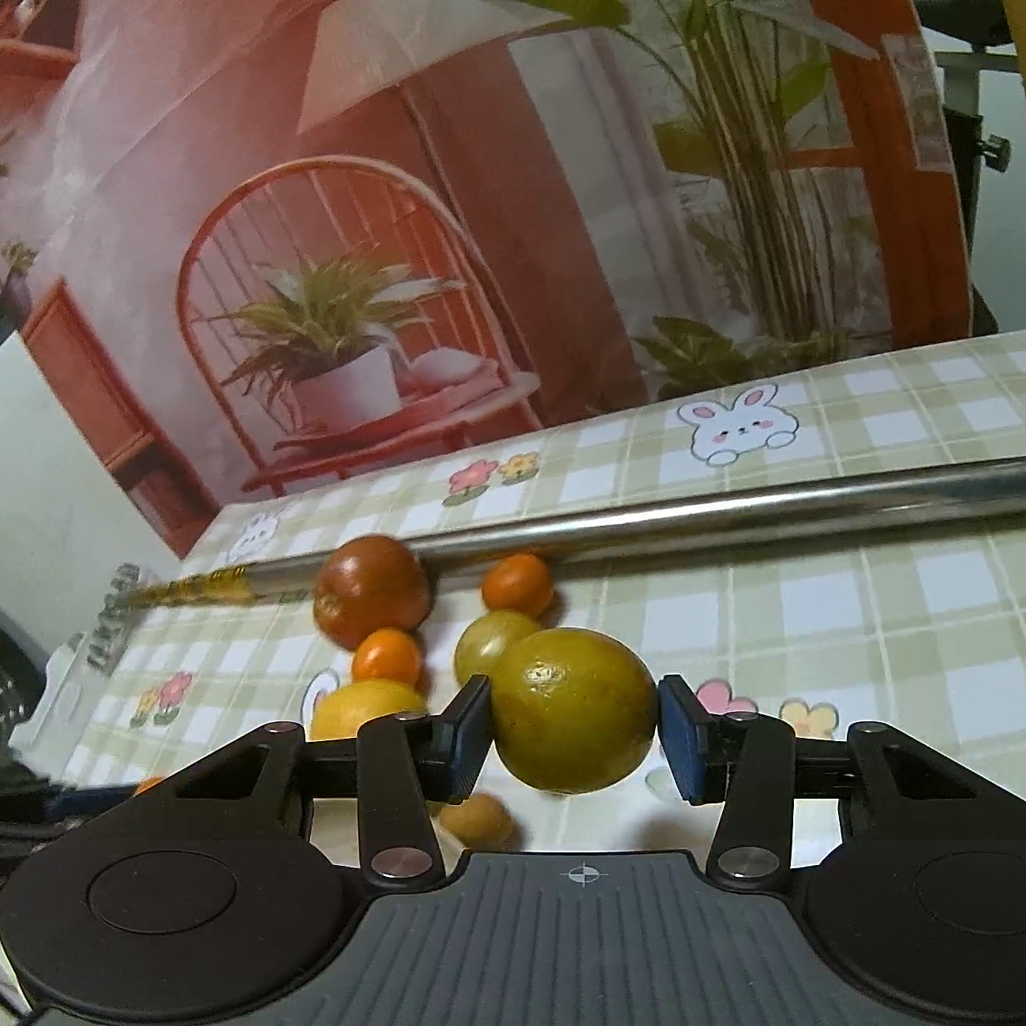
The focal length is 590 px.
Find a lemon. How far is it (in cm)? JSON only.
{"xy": [571, 696], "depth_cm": 12.6}
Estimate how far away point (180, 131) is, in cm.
40.8
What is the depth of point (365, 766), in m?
0.080
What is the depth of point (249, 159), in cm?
44.5
